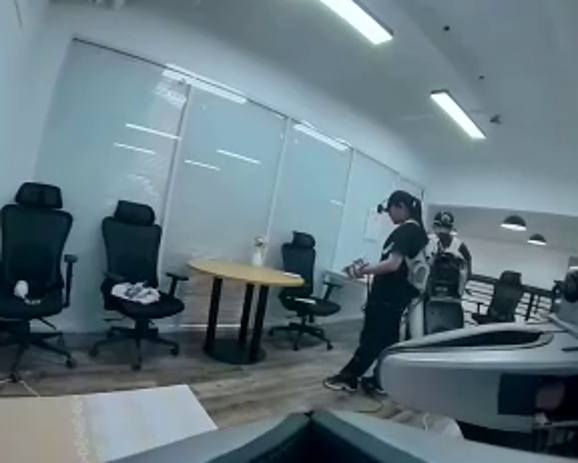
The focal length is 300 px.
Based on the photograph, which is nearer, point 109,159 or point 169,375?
point 169,375

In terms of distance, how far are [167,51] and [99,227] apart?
1695 mm

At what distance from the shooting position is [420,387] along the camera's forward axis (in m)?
0.123

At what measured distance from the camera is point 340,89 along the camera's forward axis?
370.8cm

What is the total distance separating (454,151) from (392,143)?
4.424ft

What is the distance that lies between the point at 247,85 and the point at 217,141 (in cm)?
70.8

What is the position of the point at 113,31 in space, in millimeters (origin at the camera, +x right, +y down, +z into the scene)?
(-1514, -1765, 2222)

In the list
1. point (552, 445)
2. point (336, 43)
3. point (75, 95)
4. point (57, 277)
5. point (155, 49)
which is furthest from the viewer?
point (336, 43)

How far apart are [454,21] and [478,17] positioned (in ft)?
0.921

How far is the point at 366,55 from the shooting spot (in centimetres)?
324.8

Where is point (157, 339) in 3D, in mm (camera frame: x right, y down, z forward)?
(-1092, 874, 2291)

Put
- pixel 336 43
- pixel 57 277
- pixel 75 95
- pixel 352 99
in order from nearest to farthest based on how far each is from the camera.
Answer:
pixel 57 277, pixel 75 95, pixel 336 43, pixel 352 99

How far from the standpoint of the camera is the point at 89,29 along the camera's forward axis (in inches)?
82.59

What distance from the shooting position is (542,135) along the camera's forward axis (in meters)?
4.004

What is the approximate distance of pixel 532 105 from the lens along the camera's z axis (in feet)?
11.698

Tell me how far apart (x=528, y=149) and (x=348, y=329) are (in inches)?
160.32

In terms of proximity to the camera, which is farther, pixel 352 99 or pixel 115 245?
pixel 352 99

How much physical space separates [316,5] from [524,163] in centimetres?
391.3

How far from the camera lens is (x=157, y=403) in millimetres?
466

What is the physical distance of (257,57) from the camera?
3.058 m

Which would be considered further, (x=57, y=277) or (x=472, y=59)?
(x=472, y=59)

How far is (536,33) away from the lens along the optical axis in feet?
7.720

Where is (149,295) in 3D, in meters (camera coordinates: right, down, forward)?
(-1.044, 0.463, 2.120)
